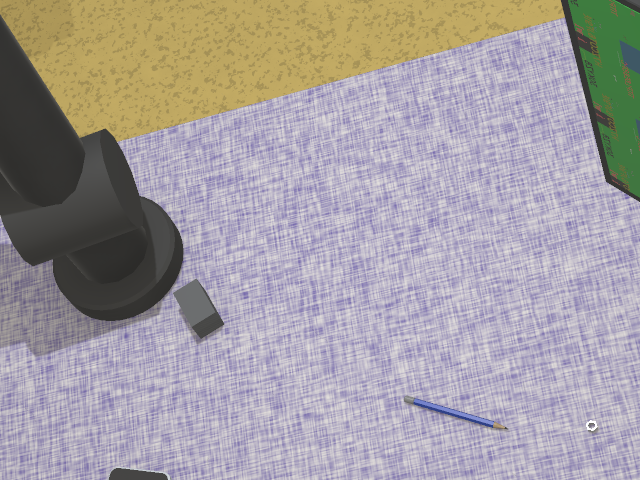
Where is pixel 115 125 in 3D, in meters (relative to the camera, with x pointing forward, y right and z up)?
(3.088, -0.392, 0.219)

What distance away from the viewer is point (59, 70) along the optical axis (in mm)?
3194

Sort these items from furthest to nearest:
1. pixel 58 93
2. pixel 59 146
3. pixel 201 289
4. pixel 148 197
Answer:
pixel 58 93 > pixel 148 197 > pixel 201 289 > pixel 59 146

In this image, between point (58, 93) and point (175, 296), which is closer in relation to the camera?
point (175, 296)

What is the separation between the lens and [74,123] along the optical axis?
3118 mm

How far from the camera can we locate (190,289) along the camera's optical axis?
5.636 ft

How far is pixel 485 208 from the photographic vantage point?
1.700 meters

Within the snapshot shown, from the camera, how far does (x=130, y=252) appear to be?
5.652 ft

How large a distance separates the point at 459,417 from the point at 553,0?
1514 millimetres

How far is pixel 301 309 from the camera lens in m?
1.703

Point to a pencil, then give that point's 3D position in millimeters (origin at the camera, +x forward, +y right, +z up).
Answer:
(453, 412), at (1591, 132, -170)

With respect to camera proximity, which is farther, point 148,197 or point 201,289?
point 148,197

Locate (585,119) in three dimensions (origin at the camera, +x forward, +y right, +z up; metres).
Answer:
(1.718, 0.283, 0.128)

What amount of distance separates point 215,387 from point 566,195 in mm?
418

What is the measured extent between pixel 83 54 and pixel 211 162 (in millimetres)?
1439

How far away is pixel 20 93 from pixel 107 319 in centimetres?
33.3

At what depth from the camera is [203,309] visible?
1701mm

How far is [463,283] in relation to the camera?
5.461 ft
